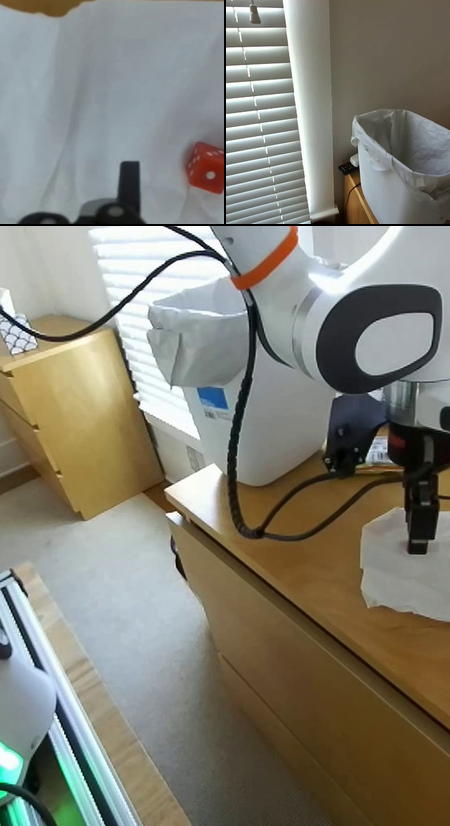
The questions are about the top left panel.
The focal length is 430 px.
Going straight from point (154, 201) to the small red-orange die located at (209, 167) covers 3.2 centimeters.
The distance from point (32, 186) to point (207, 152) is 7.7 centimeters.
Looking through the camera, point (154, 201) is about 18.8 centimeters away.
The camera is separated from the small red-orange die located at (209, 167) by 17.2 centimeters.
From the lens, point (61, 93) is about 17.5 centimeters away.
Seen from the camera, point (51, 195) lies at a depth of 18.9 centimeters.
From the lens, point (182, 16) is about 16.6 centimeters away.
